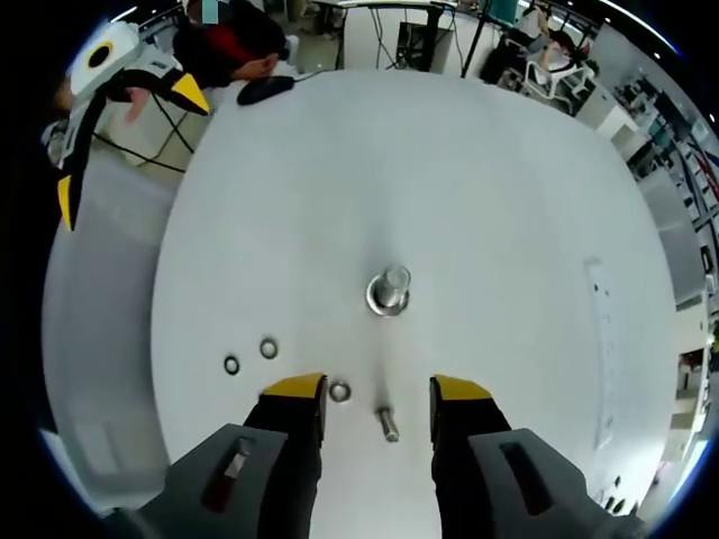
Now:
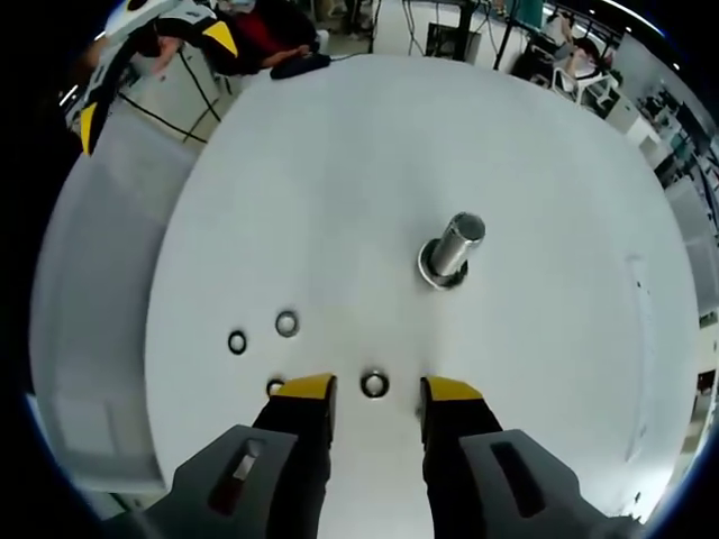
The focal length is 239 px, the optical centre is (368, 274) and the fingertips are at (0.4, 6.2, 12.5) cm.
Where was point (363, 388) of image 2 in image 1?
[331, 394]
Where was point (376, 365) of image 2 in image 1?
[341, 378]
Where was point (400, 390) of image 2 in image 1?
[361, 398]
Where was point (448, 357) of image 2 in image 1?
[398, 370]
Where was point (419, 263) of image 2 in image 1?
[368, 297]
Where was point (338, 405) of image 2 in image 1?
[327, 406]
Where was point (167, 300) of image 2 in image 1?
[165, 331]
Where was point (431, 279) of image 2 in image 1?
[379, 309]
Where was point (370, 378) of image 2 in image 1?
[335, 387]
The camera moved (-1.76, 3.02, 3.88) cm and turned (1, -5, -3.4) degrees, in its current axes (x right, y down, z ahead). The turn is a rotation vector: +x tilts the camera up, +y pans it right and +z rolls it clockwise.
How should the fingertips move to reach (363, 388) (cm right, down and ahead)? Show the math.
Match in image 1: (331, 394)
Lens distortion: too large to triangulate
Estimated depth ~ 14.5 cm
Right of the camera ~ -0.3 cm
Down from the camera ~ 7.5 cm
Offset = (right, down, depth) - fingertips = (-0.3, 7.5, 14.5) - (0.4, 6.2, 12.5) = (-0.7, 1.3, 2.0) cm
Would the fingertips close on that exact spot? no
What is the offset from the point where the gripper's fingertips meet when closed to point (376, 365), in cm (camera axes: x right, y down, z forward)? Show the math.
Match in image 1: (341, 378)
Lens distortion: too large to triangulate
Estimated depth ~ 15.0 cm
Right of the camera ~ 0.6 cm
Down from the camera ~ 6.0 cm
Offset = (right, down, depth) - fingertips = (0.6, 6.0, 15.0) - (0.4, 6.2, 12.5) = (0.2, -0.2, 2.5) cm
Would the fingertips close on that exact spot? no
